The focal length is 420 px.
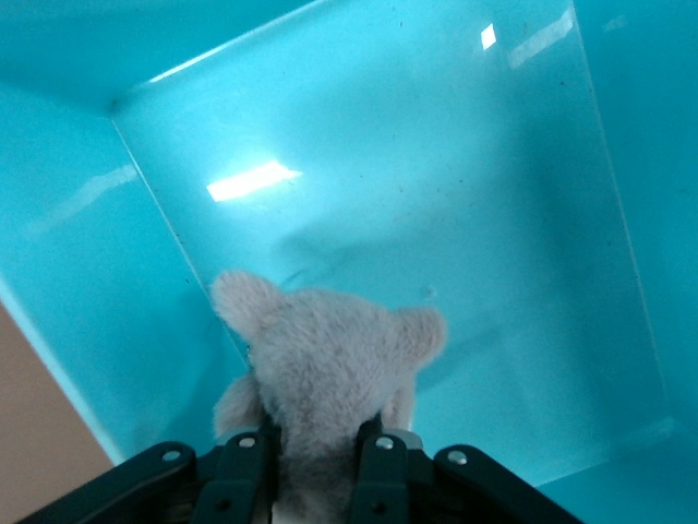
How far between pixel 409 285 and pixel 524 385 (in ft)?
0.31

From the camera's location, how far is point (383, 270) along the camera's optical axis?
22.3 centimetres

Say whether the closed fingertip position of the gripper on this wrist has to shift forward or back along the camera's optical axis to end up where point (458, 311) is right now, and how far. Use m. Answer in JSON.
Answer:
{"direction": "forward", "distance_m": 0.068}

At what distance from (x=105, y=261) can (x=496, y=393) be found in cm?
21.4

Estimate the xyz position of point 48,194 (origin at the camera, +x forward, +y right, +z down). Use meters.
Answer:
(0.144, -0.104, -0.025)

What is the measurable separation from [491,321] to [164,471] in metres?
0.18

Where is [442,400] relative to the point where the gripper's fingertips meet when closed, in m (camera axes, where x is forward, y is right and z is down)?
(0.083, 0.063, 0.016)

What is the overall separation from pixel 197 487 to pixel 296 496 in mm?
29

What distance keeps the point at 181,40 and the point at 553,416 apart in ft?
0.91

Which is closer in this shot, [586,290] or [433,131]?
[433,131]

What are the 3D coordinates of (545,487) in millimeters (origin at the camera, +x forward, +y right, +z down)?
(264, 122, 139)

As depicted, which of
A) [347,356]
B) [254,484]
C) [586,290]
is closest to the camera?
[254,484]

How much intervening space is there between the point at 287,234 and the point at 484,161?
10.6 cm

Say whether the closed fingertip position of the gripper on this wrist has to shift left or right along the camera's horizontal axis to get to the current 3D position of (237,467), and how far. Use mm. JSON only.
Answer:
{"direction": "left", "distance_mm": 19}

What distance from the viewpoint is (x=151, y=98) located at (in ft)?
0.64

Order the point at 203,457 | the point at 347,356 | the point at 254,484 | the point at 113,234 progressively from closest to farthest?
the point at 254,484
the point at 203,457
the point at 347,356
the point at 113,234

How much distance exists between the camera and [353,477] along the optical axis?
125 millimetres

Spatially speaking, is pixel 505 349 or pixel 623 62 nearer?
pixel 623 62

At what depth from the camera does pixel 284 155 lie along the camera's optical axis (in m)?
0.21

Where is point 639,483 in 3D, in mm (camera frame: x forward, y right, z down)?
(245, 168, 127)

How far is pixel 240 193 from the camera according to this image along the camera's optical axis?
0.21 meters

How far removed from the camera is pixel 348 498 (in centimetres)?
12.2

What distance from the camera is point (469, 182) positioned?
213 mm

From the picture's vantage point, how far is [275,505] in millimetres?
125

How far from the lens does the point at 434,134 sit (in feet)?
0.68

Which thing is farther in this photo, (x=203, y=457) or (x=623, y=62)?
(x=623, y=62)

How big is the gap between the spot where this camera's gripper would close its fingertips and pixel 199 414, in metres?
0.06
